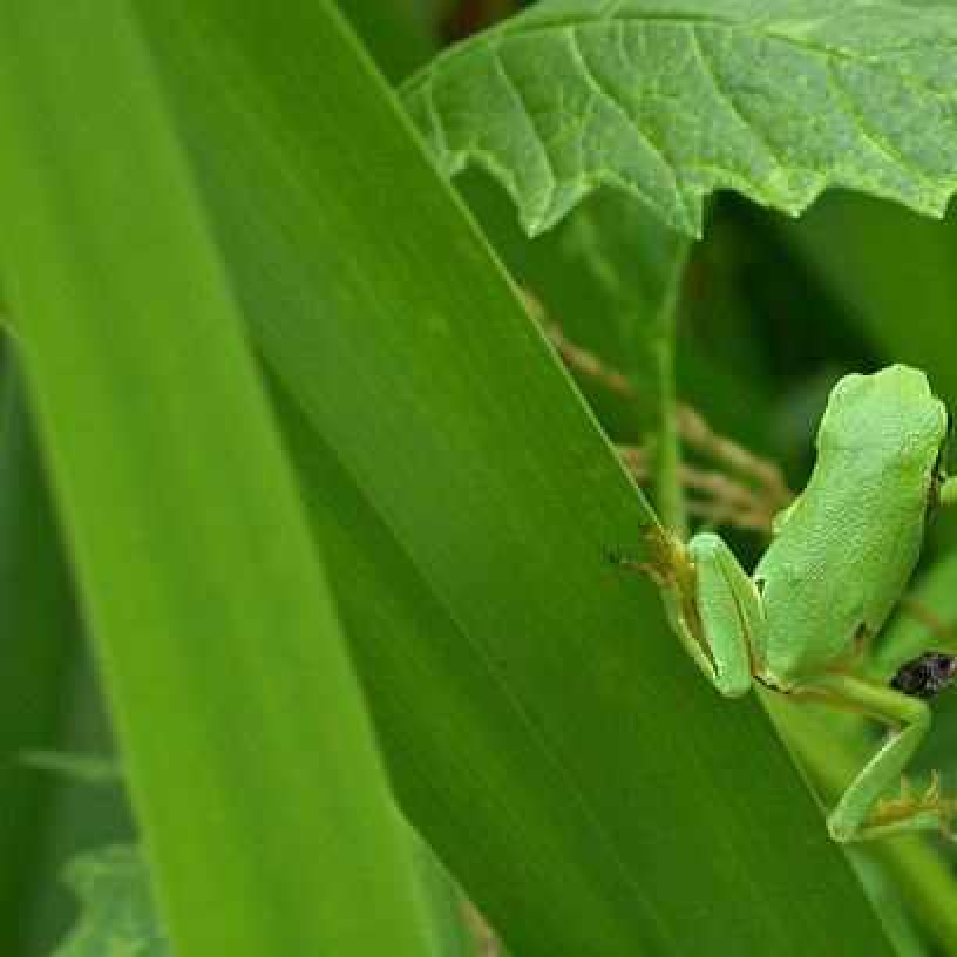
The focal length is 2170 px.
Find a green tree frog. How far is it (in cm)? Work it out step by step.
Pixel: (843, 582)
Endpoints: (833, 836), (894, 367)
Size in the image = √((894 − 833)² + (836 − 367)²) = 473 px
Real size ≈ 5.6 cm
Distance = focal length × real size / size in the image = 2170 × 5.6 / 473 = 25.7 cm
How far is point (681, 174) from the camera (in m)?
0.239
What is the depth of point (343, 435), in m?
0.202
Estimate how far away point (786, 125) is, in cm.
23.7
